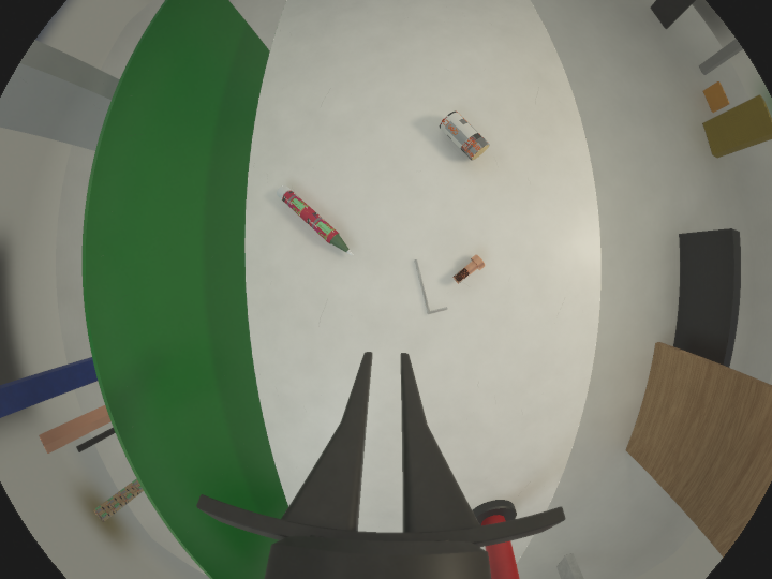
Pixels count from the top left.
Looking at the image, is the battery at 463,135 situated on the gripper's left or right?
My answer: right.
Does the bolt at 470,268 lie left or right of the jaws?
The bolt at 470,268? right.
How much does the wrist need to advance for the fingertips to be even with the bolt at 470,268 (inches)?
6.9 in.
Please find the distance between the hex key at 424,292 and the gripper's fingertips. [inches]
The hex key at 424,292 is 7.6 in away.
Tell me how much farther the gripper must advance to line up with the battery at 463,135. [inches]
Around 8.9 in forward.
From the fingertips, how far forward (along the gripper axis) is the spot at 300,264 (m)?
The spot at 300,264 is 0.210 m ahead.
